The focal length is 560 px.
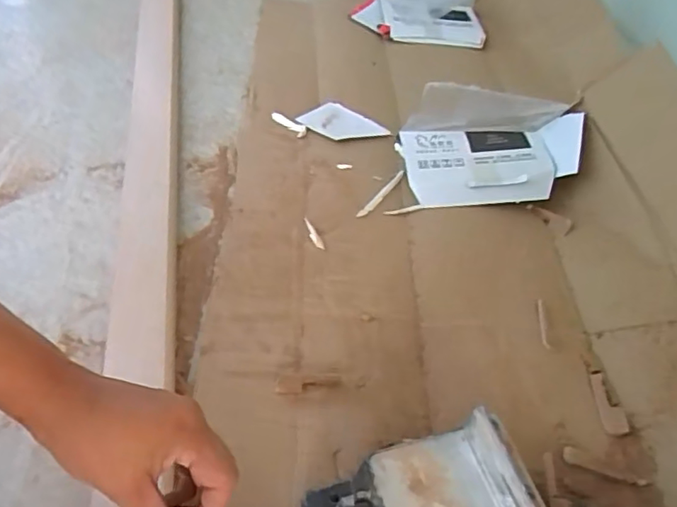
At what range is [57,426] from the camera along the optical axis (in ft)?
1.095

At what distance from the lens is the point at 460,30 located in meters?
1.097

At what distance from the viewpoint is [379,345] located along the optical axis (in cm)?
62.6

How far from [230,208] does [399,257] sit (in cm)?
23.2

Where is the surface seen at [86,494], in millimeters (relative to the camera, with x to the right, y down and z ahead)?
(-225, 215, 503)

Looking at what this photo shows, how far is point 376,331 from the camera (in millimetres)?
638

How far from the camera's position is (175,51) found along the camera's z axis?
1003mm

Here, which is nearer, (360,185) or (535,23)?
(360,185)

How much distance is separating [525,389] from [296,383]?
0.244m

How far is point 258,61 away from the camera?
118.6cm

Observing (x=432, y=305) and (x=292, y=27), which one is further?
(x=292, y=27)

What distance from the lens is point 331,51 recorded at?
1122mm

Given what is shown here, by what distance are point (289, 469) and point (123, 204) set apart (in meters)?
0.411

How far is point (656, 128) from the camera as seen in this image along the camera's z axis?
2.374ft

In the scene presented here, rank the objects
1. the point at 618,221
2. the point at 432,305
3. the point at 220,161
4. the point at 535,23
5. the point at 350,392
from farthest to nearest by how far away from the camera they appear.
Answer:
the point at 535,23
the point at 220,161
the point at 618,221
the point at 432,305
the point at 350,392

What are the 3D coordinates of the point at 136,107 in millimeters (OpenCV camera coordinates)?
(-310, -223, 866)

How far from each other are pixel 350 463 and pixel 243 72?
0.697 m

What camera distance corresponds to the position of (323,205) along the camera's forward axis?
0.755 metres

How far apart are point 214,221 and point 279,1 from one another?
602 millimetres

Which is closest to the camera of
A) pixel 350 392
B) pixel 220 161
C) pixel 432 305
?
pixel 350 392

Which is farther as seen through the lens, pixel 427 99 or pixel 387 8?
pixel 387 8

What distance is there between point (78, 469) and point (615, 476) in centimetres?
49.0

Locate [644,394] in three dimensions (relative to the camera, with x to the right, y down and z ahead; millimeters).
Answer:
(323, 149, 596)
